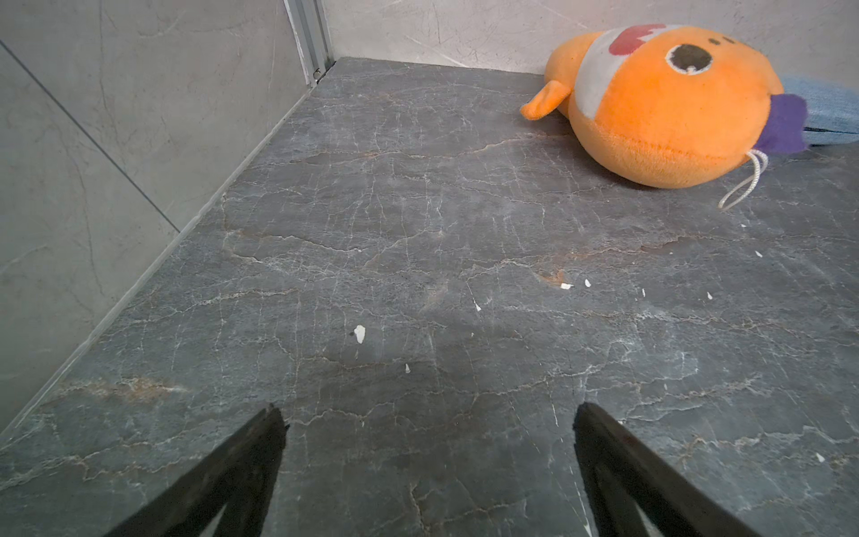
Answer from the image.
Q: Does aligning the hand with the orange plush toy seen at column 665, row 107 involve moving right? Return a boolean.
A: true
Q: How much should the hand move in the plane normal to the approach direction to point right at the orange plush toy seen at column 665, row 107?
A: 13.9 cm right, 8.2 cm up
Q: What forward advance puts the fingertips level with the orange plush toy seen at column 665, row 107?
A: 13.1 cm
